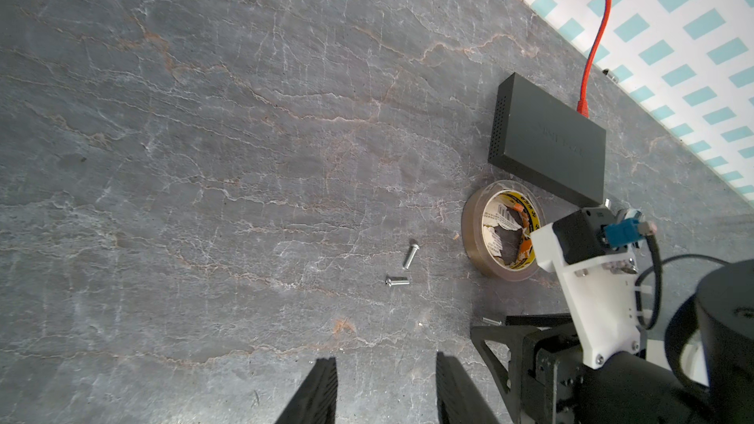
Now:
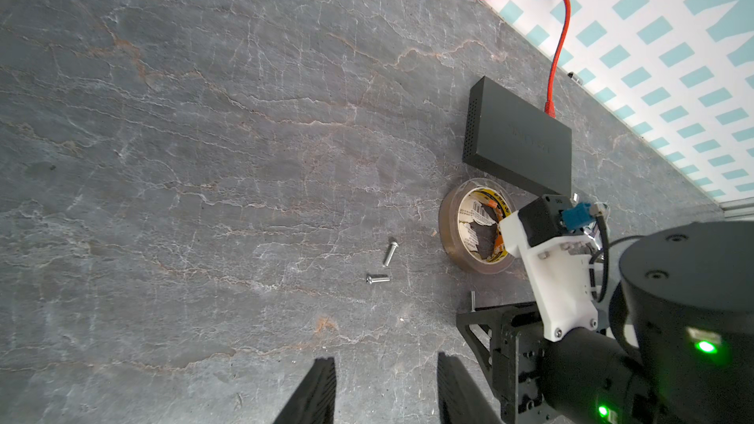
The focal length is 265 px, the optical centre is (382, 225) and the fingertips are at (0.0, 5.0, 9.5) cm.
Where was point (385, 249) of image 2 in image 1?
[405, 251]
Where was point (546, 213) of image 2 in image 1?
[586, 228]
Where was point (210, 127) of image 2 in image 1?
[234, 122]
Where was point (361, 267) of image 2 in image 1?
[381, 268]
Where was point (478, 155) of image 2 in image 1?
[505, 157]
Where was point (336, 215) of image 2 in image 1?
[357, 215]
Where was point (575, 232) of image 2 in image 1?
[618, 249]
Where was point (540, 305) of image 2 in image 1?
[578, 327]
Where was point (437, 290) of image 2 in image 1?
[457, 295]
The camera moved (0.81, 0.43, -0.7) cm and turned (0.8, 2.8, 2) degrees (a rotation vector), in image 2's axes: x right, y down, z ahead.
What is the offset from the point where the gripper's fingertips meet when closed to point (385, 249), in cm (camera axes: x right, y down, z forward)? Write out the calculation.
Match in image 1: (405, 251)
Lens distortion: small
Without the rotation = (405, 251) rotated by (-0.8, -2.8, -2) degrees = (393, 254)
Shift in x = 393 - 385 = 8 px, too small to triangulate
Estimated depth ≈ 26.0 cm
Right of the camera ≈ 0.3 cm
Down from the camera ≈ 2.2 cm
Offset = (right, down, depth) - fingertips = (0.3, 2.2, 26.0) - (0.0, 5.0, 9.5) = (0.3, -2.8, 16.5) cm
Between the fingers? no
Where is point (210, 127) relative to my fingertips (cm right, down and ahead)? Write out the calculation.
Match in image 1: (234, 122)
Lens distortion: small
Without the rotation = (234, 122) rotated by (-0.8, -2.8, -2) degrees = (214, 129)
Shift in x = 214 - 210 = 4 px, too small to triangulate
Estimated depth ≈ 21.7 cm
Right of the camera ≈ -14.1 cm
Down from the camera ≈ -7.5 cm
Offset = (right, down, depth) - fingertips = (-14.1, -7.5, 21.7) - (0.0, 5.0, 9.5) = (-14.1, -12.5, 12.2) cm
Between the fingers? no
